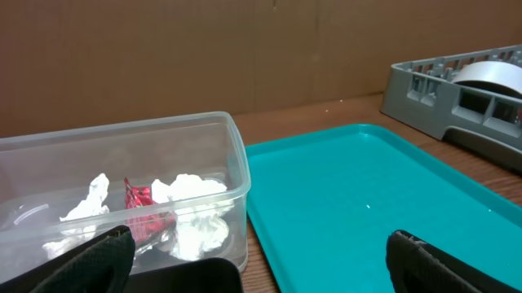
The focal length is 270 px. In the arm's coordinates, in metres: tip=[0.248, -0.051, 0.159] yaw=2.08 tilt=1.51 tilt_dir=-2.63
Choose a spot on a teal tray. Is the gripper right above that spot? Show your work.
Teal tray: at (348, 185)
Spot straight below the gripper: below the image
Error right in the image ≈ 0.120 m
Error up in the image ≈ 0.237 m
Image right, in the arm's axes = (cos(yaw), sin(yaw)) = (cos(2.08), sin(2.08)) = (-0.487, 0.873)
Image up, in the arm's axes = (-sin(yaw), cos(yaw)) = (-0.873, -0.487)
Move = error right × image right + error up × image up = 0.120 × (-0.487, 0.873) + 0.237 × (-0.873, -0.487) = (-0.265, -0.011) m
Target = tip + move = (0.248, -0.051) + (-0.265, -0.011) = (-0.017, -0.062) m
Length of the move = √((-0.265)² + (-0.011)²) = 0.265 m
Lined up (within 0.02 m)? 0.265 ≥ 0.02, so no
